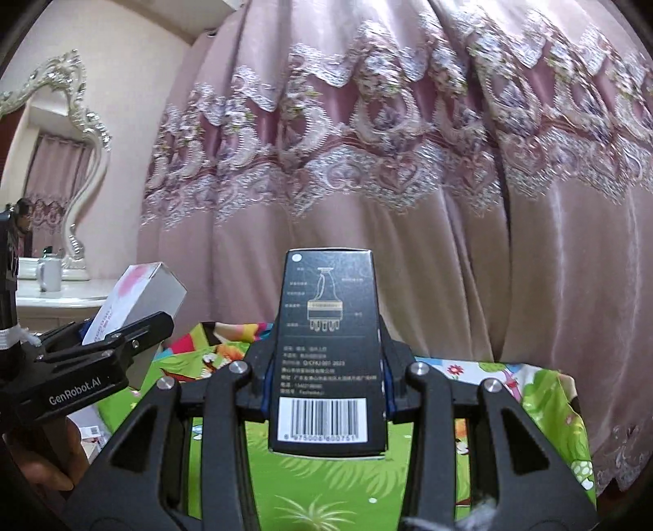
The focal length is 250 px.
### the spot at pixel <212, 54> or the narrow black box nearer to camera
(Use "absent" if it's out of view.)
The narrow black box

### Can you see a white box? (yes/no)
Yes

